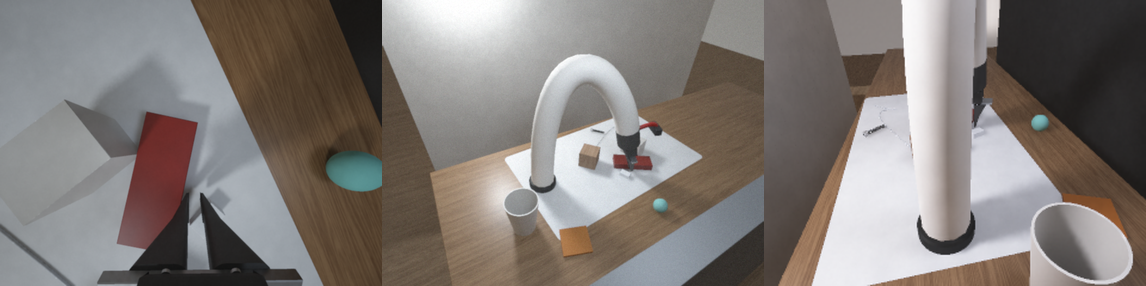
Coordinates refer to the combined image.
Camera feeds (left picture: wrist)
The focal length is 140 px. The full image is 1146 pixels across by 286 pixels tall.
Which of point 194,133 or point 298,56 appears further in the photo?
point 298,56

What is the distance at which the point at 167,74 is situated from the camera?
0.169 metres

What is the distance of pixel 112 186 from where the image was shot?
163 mm

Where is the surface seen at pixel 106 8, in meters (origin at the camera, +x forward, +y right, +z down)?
(0.170, -0.105, -0.165)

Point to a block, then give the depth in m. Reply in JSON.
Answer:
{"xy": [197, 219], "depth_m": 0.150}

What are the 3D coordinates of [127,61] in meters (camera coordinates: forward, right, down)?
(0.168, -0.078, -0.099)

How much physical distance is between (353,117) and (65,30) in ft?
1.216

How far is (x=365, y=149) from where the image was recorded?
17.3 cm

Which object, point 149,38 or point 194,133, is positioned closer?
point 194,133

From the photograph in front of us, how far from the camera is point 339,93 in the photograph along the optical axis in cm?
17.4

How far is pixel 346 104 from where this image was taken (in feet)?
0.571

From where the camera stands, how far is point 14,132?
0.532 feet

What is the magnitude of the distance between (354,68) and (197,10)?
0.212m

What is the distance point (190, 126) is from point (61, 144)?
10.3 centimetres

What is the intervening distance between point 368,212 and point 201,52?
28.6cm

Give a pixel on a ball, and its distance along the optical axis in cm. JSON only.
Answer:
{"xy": [354, 170], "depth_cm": 13.5}

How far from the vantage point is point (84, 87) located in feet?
0.544

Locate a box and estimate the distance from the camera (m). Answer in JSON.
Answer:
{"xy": [156, 178], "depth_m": 0.142}

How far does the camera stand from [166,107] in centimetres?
16.8
